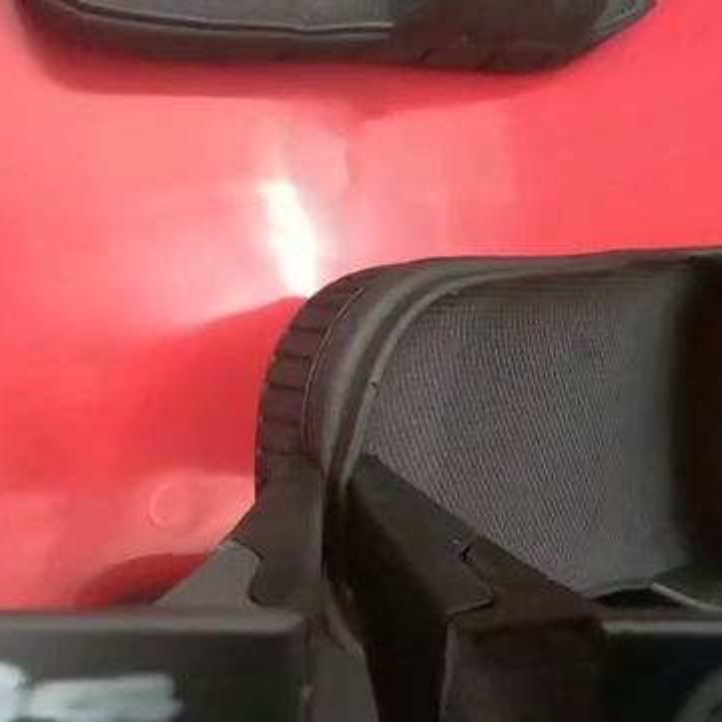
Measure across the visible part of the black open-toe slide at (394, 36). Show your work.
Real span ≈ 18.3 cm
Edge pixels: (81, 36), (610, 36)
Span in the image = 610 − 81 = 529 px
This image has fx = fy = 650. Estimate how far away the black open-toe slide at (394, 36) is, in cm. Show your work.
Depth = focal length × real span ÷ span in the image = 650 × 18.3 ÷ 529 = 22.5 cm
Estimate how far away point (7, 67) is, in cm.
20.2
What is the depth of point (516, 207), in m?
0.246
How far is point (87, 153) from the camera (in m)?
0.208
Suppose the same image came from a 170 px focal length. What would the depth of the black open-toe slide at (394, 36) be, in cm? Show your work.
Depth = focal length × real span ÷ span in the image = 170 × 18.3 ÷ 529 = 5.9 cm
